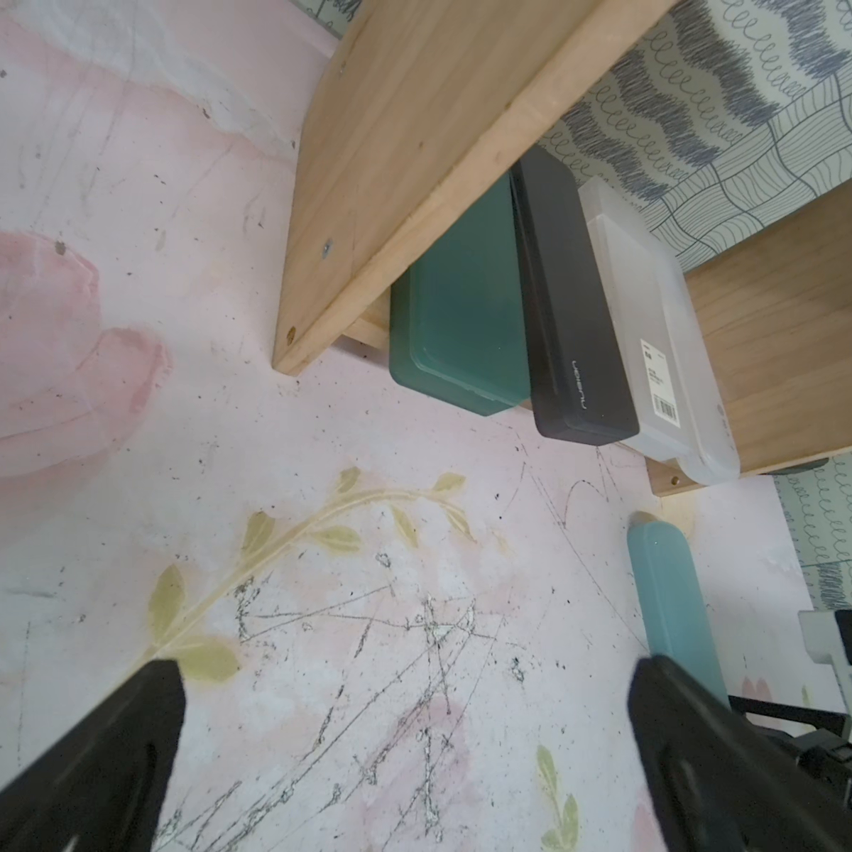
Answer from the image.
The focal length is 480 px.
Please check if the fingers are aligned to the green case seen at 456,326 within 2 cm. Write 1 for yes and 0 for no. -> 0
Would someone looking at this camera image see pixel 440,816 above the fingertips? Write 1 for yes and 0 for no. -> 0.
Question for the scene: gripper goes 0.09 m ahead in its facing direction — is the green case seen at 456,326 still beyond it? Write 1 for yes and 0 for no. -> 1
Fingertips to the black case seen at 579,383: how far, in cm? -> Something like 20.6 cm.
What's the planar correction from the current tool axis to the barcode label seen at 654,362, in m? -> It's 0.174 m to the right and 0.033 m down.
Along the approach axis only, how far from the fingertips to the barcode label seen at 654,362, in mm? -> 253 mm ahead.
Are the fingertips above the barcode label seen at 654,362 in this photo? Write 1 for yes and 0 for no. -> 0.
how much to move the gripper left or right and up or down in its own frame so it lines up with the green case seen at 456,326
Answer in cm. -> The alignment correction needed for the green case seen at 456,326 in gripper coordinates is 2.2 cm to the right and 2.3 cm up.
